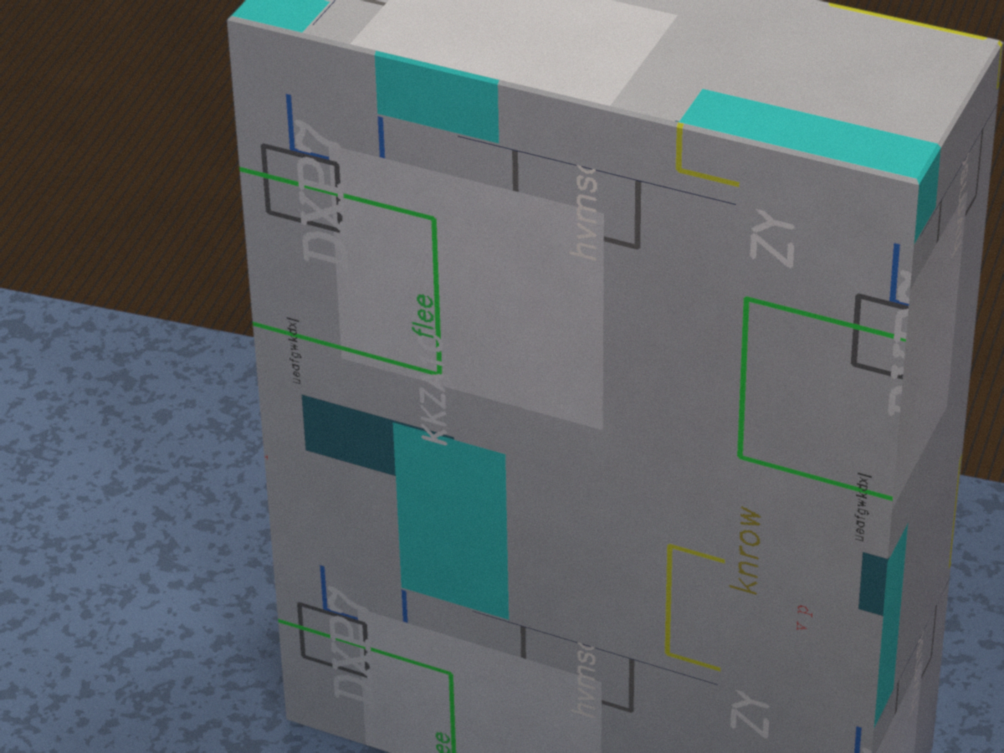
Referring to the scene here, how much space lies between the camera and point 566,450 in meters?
0.730

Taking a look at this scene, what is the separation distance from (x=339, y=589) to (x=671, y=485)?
0.111 metres

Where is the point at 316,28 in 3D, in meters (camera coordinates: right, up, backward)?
(-0.041, 0.077, -0.690)

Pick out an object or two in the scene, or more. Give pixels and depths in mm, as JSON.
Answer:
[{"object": "box", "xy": [612, 366], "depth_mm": 708}]

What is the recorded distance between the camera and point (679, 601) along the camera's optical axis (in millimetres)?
744

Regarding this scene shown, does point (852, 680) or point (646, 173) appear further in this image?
point (852, 680)

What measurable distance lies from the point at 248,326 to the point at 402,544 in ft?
4.691

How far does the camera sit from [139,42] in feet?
8.134

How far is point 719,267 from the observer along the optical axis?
26.66 inches

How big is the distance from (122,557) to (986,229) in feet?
4.803

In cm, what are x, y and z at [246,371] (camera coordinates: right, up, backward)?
(-7.8, 0.1, -95.0)

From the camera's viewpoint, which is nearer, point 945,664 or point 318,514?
point 318,514

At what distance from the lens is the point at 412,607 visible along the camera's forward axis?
0.785m

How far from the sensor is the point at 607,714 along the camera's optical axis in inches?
30.65

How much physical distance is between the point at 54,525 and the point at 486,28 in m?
0.270

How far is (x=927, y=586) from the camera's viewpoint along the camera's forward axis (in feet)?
2.490

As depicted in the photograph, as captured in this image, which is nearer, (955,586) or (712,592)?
(712,592)

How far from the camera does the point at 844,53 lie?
0.679m
